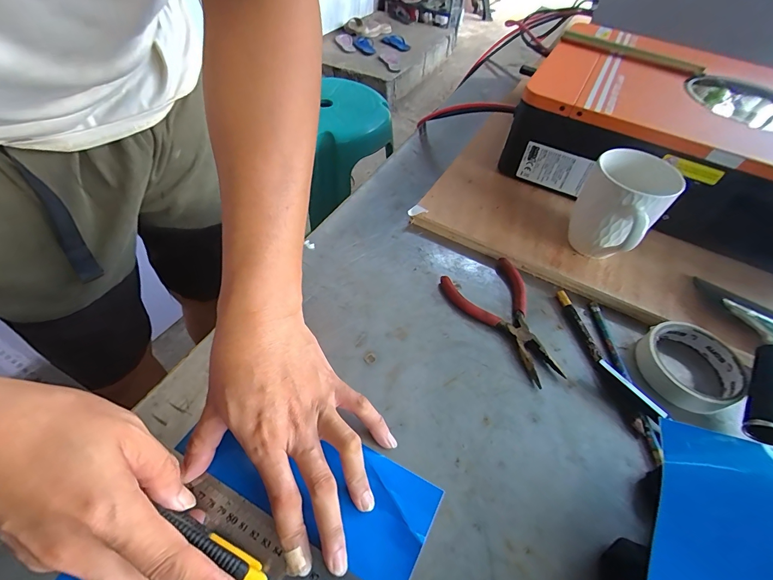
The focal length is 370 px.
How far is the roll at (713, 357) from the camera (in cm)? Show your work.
Edge pixels: (650, 328), (735, 404)
True size ≈ 11.1 cm
Size in the image = √((735 − 650)² + (404 − 328)²) = 114 px
Depth = focal length × true size ÷ size in the image = 370 × 11.1 ÷ 114 = 36.0 cm
